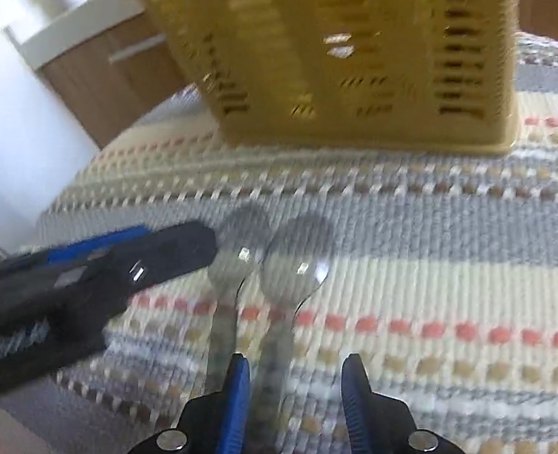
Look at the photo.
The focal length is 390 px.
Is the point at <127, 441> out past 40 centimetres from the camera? No
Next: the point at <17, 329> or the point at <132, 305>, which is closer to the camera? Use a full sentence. From the camera's viewpoint, the closer of the point at <17, 329> and the point at <132, 305> is the point at <17, 329>.
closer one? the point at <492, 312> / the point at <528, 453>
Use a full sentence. Looking at the point at <492, 312> and the point at <528, 453>, what sits nearer the lens is the point at <528, 453>.
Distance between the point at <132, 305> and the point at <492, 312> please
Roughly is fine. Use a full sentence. A string stretched from the point at <132, 305> to the point at <492, 312> would measure 17 centimetres.
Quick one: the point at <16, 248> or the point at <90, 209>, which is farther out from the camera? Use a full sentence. Between the point at <16, 248> and the point at <90, 209>, the one that lies farther from the camera is the point at <16, 248>.
